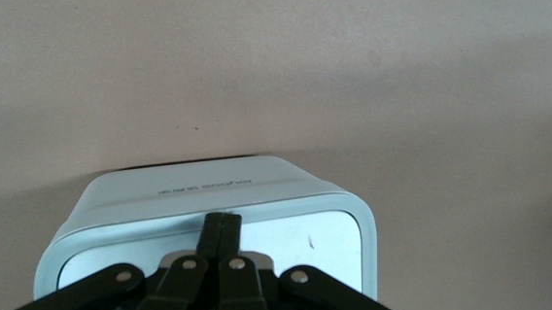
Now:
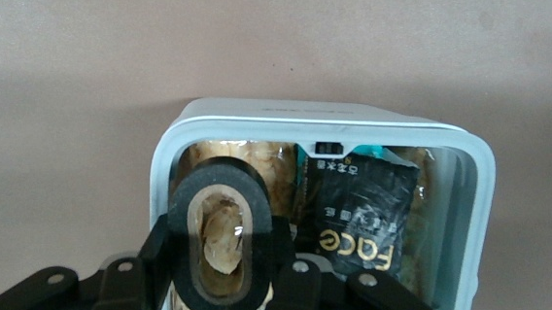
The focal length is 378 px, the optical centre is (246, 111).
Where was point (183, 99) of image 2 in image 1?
[86, 175]
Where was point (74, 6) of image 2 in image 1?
out of view
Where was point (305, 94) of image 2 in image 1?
[214, 151]
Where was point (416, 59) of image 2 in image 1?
[316, 101]
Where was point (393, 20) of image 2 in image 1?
[289, 68]
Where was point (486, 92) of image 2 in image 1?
[384, 123]
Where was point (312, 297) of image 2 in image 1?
on the gripper
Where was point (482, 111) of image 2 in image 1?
[383, 140]
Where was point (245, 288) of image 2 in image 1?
moved
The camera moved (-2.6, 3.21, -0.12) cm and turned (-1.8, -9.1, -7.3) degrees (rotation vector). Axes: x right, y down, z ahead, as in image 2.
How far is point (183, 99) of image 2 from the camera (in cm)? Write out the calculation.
Same point in image 1: (86, 175)
Lens distortion: small
With the camera's turn undone = (86, 175) rotated by (1.8, 9.1, 7.3) degrees = (148, 144)
Disparity in y = 144 - 99 = 45 px
Pixels from centre = 144 - 111 = 33 px
Depth = (focal length · move down - pixels from centre · move ahead) / disparity = (378 · 3.21 - 33 · (-0.12)) / 45 = (1213.38 - (-3.96)) / 45 = 1217.34 / 45 = 27.1 cm
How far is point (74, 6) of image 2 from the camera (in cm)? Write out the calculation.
Same point in image 1: out of view, so can't triangulate
Depth by eye ≈ 25.4 cm
